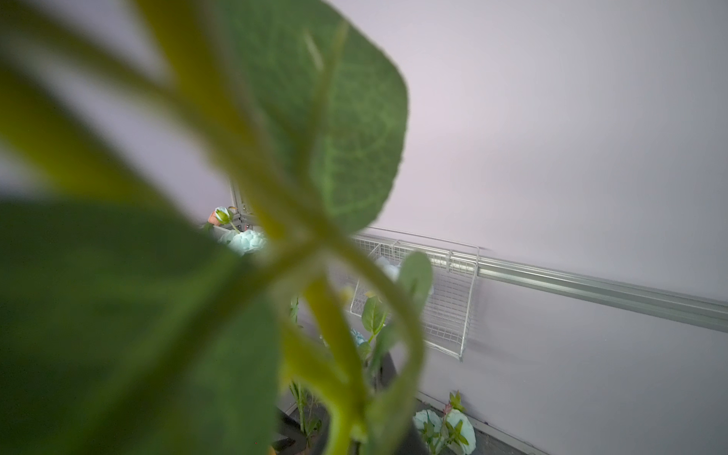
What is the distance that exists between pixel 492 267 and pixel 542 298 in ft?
0.336

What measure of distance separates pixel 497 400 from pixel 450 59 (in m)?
0.688

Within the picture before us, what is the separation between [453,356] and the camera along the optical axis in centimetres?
63.3

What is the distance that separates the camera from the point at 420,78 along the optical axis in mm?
494

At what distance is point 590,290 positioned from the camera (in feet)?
1.467

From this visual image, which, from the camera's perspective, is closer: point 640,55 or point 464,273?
point 640,55

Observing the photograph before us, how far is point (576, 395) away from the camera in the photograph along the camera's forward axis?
0.511 meters

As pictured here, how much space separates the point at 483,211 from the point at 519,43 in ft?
0.869

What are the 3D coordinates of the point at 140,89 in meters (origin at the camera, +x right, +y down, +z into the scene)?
(-0.061, -0.035, 0.069)

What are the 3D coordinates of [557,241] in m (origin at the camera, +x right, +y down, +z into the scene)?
(0.348, 0.024, 0.461)

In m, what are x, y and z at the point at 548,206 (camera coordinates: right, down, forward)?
(0.325, -0.035, 0.450)

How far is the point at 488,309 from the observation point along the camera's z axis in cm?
55.7

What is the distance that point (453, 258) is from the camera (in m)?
0.545

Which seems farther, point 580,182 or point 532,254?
point 532,254

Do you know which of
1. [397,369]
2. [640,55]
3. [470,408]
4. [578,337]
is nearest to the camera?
[397,369]

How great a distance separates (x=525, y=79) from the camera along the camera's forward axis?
41.1cm

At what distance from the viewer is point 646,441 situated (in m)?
0.471

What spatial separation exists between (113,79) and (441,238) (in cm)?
56.2

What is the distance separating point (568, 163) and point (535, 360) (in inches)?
14.79

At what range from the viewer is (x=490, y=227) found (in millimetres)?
511

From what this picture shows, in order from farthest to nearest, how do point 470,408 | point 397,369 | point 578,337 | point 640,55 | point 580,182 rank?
point 470,408 → point 578,337 → point 580,182 → point 640,55 → point 397,369

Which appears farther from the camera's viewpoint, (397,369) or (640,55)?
(640,55)

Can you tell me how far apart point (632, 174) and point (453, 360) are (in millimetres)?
491
